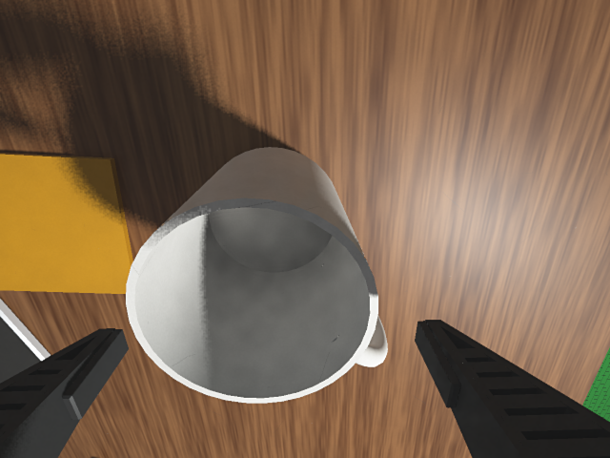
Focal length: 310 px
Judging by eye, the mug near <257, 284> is 0.201 metres from the camera.
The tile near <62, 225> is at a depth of 0.199 metres.
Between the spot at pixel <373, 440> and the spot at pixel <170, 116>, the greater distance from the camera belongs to the spot at pixel <373, 440>.
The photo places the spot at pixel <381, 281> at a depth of 0.229 metres.
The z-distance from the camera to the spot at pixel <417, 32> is 0.166 metres.
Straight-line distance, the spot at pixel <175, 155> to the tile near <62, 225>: 0.090 metres.
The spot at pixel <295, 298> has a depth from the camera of 0.186 metres.
